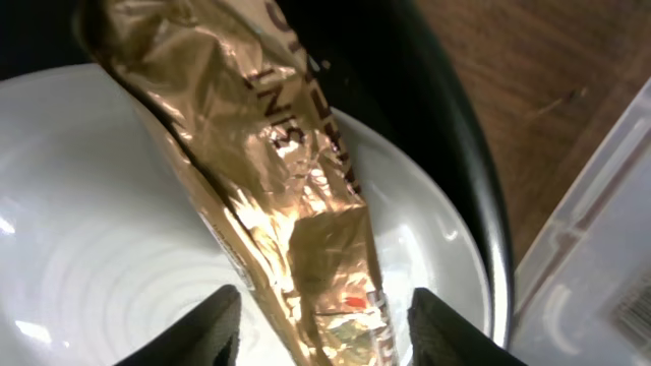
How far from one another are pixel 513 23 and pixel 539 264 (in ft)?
0.28

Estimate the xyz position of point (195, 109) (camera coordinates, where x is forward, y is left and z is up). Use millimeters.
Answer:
(70, 27, 16)

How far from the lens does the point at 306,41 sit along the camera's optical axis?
0.287 feet

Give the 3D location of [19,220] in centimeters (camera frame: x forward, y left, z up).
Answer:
(10.0, 9.3, -1.2)

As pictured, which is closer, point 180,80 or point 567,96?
point 180,80

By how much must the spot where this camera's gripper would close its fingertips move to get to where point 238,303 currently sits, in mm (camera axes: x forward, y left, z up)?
(1, 24, -1)

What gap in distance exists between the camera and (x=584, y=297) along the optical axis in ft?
0.42

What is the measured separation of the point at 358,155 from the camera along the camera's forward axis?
0.296 ft

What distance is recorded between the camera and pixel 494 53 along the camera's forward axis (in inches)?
3.95

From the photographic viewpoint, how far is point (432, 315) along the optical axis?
0.246 feet

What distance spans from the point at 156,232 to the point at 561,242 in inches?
5.59

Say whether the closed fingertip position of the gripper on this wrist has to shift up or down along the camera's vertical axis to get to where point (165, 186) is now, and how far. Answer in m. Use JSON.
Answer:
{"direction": "up", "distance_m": 0.033}

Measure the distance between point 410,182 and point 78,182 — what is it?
9.7 centimetres

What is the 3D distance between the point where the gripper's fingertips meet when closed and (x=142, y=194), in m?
0.06

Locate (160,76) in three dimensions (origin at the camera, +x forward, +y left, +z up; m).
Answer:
(0.069, 0.034, 0.022)

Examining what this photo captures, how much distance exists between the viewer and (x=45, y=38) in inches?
3.29

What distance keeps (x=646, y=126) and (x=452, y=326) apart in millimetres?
99

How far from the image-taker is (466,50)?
9.9 centimetres

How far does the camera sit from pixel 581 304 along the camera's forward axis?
0.13 meters

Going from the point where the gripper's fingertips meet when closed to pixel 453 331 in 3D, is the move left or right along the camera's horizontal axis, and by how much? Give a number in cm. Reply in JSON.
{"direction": "right", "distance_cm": 2.7}

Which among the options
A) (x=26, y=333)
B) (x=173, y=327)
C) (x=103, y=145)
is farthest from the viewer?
(x=26, y=333)

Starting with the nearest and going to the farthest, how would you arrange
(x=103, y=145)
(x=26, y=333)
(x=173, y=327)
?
(x=173, y=327)
(x=103, y=145)
(x=26, y=333)

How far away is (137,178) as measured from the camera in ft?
0.32

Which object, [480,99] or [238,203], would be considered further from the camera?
[480,99]

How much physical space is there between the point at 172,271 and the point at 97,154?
0.146 ft

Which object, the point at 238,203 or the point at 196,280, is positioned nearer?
the point at 238,203

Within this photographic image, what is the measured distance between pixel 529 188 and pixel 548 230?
0.02 m
